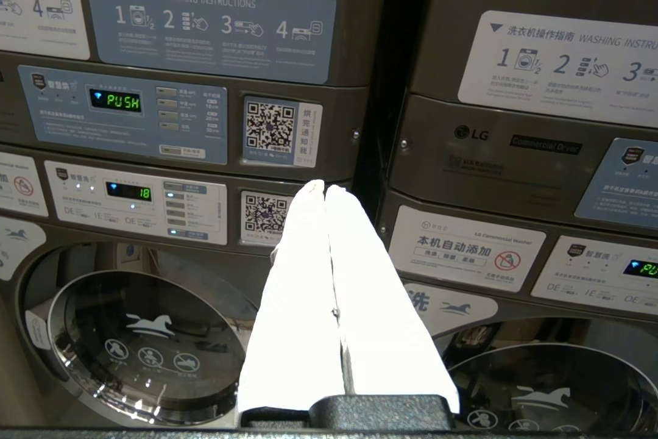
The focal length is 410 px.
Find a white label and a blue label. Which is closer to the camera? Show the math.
White label: at (470, 252), depth ≈ 56.0 cm
Blue label: at (248, 38), depth ≈ 46.4 cm
Depths: 46.4 < 56.0
Answer: blue label
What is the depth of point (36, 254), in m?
0.699
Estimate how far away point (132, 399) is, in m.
0.881
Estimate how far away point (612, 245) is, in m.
0.517
